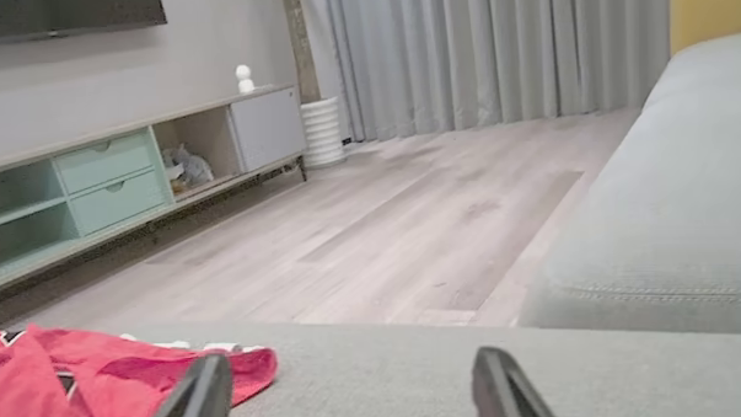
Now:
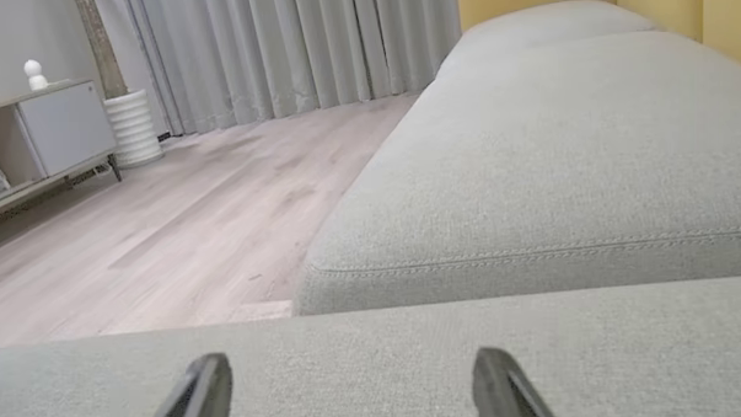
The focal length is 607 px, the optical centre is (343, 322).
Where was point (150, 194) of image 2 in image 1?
[334, 196]
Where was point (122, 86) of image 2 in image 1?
[316, 92]
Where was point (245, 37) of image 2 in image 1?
[436, 49]
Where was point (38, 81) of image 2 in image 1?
[246, 85]
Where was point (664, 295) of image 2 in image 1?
out of view
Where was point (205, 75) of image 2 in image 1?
[392, 85]
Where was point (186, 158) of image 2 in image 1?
[367, 163]
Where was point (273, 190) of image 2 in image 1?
[455, 201]
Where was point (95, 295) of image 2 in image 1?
[287, 285]
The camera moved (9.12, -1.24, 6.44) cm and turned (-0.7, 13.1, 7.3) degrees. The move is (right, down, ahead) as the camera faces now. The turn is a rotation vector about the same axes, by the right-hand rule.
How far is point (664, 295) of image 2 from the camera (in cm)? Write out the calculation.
Match in image 1: out of view, so can't triangulate
Estimated depth ~ 31.5 cm
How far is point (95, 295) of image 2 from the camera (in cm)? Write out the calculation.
Match in image 1: (287, 285)
Lens distortion: small
Without the rotation = (287, 285) rotated by (0.7, -13.1, -7.3) degrees = (137, 292)
Disparity in x = 137 - 95 = 42 px
Pixels from centre = 137 - 343 = -206 px
Depth = (focal length * move right - pixels from centre * move ahead) / disparity = (607 * 9.12 - (-206) * 6.44) / 42 = (5535.84 - (-1326.64)) / 42 = 6862.48 / 42 = 163.4 cm
